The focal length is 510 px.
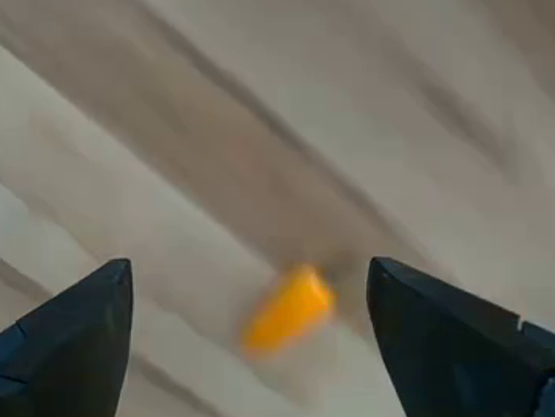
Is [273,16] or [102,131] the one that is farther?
[102,131]

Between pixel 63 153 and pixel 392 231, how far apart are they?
114 mm

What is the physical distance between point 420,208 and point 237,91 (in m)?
0.07

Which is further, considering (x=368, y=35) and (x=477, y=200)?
(x=477, y=200)

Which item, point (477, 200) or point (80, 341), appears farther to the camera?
point (477, 200)

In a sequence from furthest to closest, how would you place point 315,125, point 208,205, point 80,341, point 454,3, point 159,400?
point 159,400
point 208,205
point 315,125
point 454,3
point 80,341

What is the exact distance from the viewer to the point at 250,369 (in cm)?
22.5

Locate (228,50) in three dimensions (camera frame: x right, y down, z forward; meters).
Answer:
(-0.014, -0.044, 0.140)

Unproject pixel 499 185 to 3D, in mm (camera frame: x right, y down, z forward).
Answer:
(64, -7, 156)

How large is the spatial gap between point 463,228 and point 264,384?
116mm

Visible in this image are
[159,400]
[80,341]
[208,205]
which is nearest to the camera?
[80,341]

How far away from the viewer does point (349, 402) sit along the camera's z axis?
229 millimetres

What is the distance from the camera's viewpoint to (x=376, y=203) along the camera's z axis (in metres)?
0.17

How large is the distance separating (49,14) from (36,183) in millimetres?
65

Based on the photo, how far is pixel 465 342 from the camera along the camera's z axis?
77mm

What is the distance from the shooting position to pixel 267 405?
0.24 metres

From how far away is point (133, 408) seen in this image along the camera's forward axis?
0.854 feet

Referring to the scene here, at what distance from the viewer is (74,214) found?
0.18m

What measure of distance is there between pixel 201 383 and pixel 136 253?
0.265ft

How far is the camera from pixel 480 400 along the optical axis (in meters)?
0.07

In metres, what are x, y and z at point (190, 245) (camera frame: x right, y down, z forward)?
(-0.032, 0.014, 0.186)

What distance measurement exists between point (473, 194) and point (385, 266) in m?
0.07

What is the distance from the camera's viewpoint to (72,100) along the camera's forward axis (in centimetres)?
15.5
